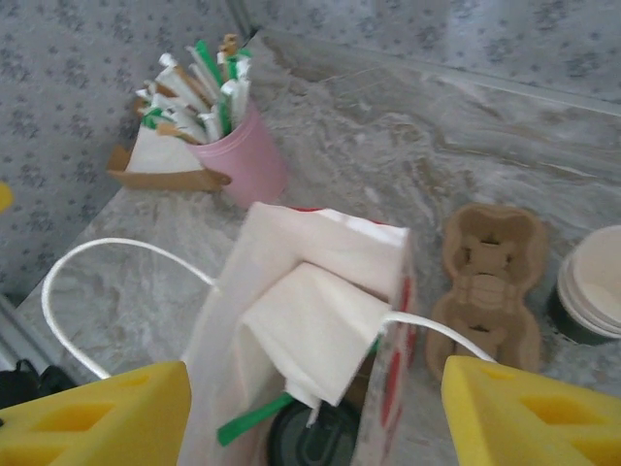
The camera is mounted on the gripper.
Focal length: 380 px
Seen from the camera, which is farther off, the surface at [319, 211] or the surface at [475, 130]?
surface at [475, 130]
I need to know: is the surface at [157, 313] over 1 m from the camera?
No.
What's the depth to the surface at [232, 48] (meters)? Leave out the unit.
0.452
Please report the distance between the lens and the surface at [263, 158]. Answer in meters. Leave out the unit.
0.536
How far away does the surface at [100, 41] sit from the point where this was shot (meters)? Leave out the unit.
0.638
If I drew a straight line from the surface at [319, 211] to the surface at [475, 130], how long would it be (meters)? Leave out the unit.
0.408
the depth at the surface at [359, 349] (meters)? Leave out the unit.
0.313
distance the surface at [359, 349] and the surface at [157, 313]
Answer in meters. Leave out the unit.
0.368
